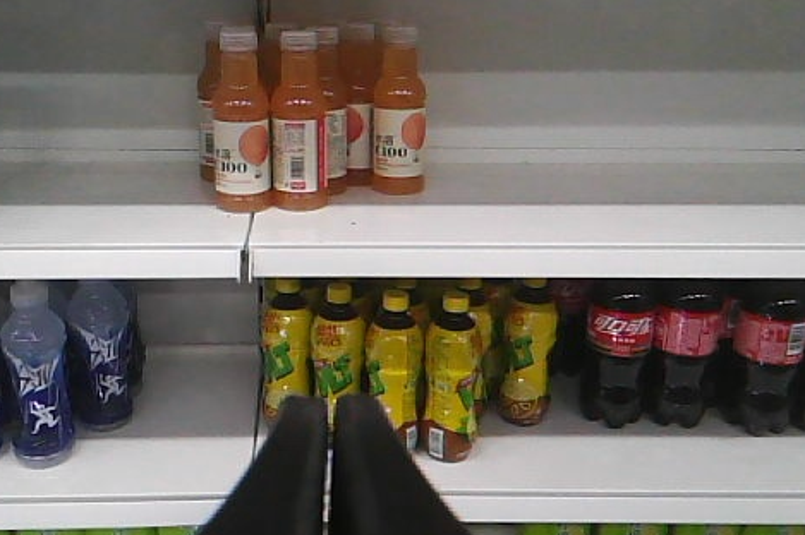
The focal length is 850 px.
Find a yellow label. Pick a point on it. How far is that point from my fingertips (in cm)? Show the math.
Where the fingertips would meet: at (330, 458), depth ≈ 12.0 cm
Yellow label: at (285, 328), depth ≈ 102.1 cm
Ahead = object depth − fingertip depth = 102.1 − 12.0 = 90.1 cm
Right of the fingertips ≈ -5.3 cm
Down from the fingertips ≈ 6.9 cm
Distance = √(ahead² + right² + down²) = √(90.1² + (-5.3)² + 6.9²) = 90.5 cm
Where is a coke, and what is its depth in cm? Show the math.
Pixel: (620, 306)
Edge pixels: (588, 350), (646, 356)
Span in the image = √((646 − 588)² + (356 − 350)²) = 58 px
Physical span ≈ 6.9 cm
Depth = focal length × physical span / span in the image = 850 × 6.9 / 58 = 101.1 cm
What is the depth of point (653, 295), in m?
1.060
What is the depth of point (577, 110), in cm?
116.9
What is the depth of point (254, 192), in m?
0.958
